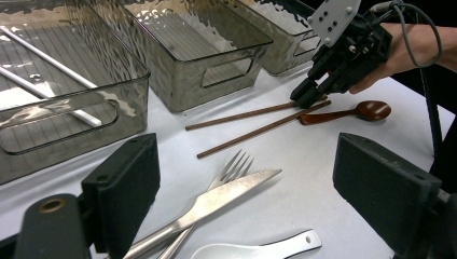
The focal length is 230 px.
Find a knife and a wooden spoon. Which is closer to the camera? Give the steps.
Knife: at (218, 196), depth: about 22.1 cm
Wooden spoon: at (372, 110), depth: about 37.2 cm
Comparison: 22.1 < 37.2
Closer to the camera: knife
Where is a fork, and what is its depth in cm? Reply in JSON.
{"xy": [231, 173], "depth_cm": 25.0}
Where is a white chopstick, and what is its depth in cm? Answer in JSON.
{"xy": [23, 84], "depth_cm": 25.7}
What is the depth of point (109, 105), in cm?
26.6
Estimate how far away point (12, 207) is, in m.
0.18
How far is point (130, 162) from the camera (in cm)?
7.4
